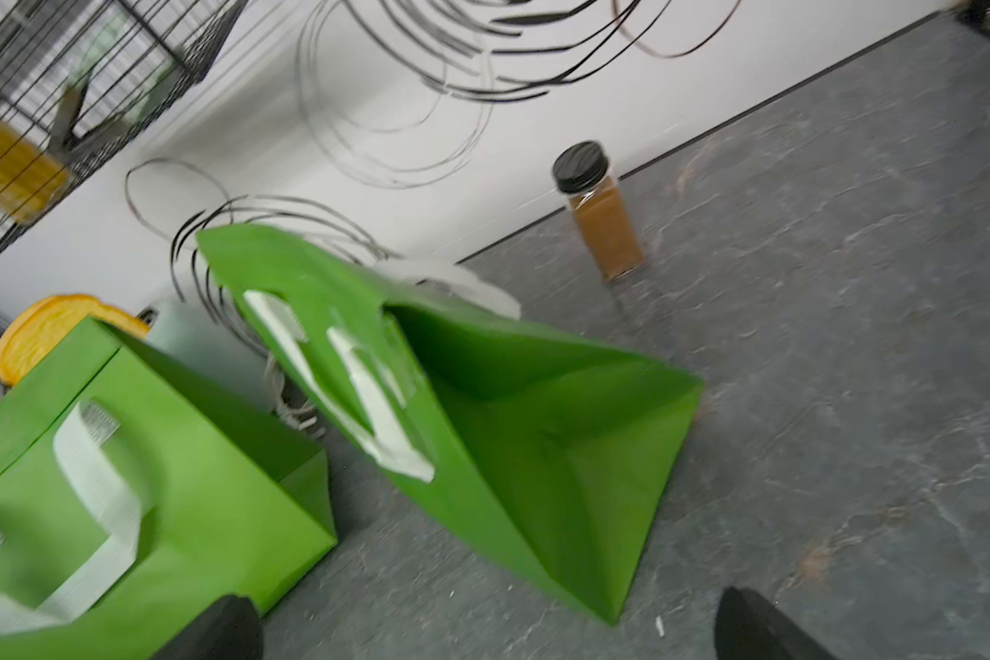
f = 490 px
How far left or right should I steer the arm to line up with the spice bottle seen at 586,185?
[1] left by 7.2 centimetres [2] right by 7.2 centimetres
[2]
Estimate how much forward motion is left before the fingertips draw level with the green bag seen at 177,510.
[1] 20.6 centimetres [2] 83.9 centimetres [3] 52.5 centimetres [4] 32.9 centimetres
[1]
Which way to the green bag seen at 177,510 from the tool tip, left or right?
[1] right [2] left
[2]
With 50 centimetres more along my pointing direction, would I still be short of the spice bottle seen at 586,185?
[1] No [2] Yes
[1]
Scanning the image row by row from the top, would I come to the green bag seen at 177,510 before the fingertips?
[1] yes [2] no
[1]
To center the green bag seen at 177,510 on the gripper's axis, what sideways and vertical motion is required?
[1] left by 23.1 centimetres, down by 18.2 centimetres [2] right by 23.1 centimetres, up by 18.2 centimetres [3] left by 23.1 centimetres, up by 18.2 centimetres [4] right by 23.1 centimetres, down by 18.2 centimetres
[1]
